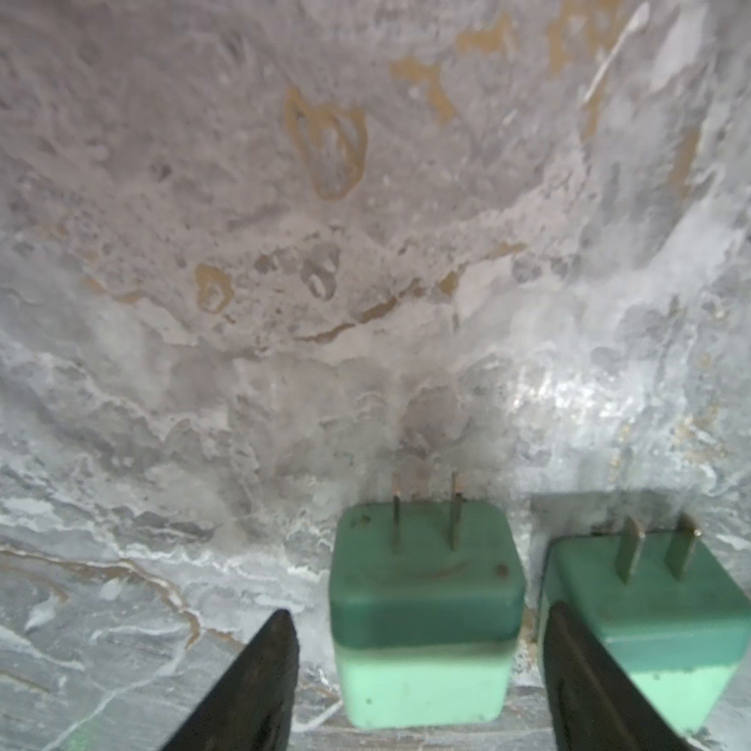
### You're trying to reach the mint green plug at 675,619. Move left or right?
right

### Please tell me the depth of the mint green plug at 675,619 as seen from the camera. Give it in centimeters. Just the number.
9.0

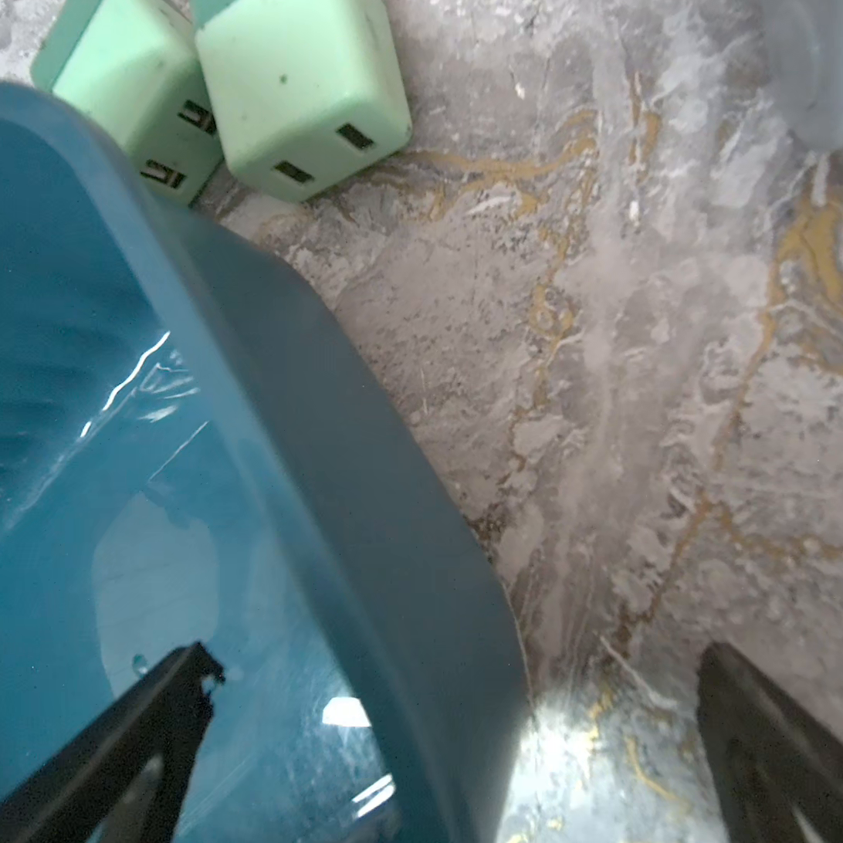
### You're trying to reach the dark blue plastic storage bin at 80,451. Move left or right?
left

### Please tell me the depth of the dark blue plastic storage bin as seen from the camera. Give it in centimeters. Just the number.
17.0

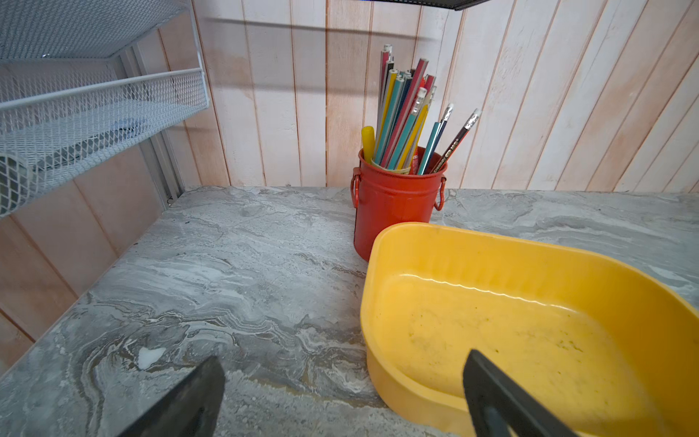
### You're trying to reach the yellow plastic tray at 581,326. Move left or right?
right

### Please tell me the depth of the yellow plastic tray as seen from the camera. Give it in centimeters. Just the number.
23.3

